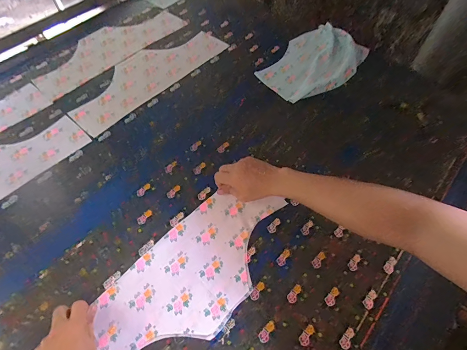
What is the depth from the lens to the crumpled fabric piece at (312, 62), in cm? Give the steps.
Edge pixels: (280, 96), (349, 33)
Physical span across the line of sight ≈ 25.9 cm
Span in pixels = √((349 − 280)² + (96 − 33)²) = 93 px
Focal length ≈ 290 px
Depth = focal length × physical span / span in pixels = 290 × 25.9 / 93 = 80.8 cm
